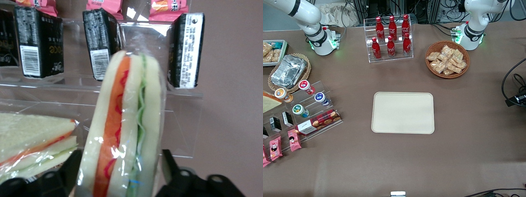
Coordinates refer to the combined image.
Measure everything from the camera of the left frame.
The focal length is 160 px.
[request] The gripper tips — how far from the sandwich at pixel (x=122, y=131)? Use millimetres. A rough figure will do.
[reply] 55
